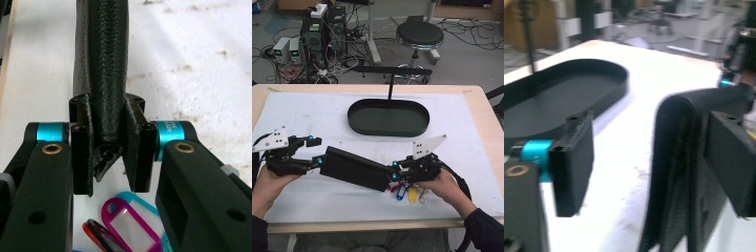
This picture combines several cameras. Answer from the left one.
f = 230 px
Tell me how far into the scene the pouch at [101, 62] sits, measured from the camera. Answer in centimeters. Around 11.0 cm.
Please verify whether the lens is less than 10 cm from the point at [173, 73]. No.
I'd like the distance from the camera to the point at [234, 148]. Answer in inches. Around 7.9 in.
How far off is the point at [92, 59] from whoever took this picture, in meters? Around 0.113 m.
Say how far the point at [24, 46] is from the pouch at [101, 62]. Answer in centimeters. Around 25.4 cm.
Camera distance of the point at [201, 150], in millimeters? Around 81 mm.
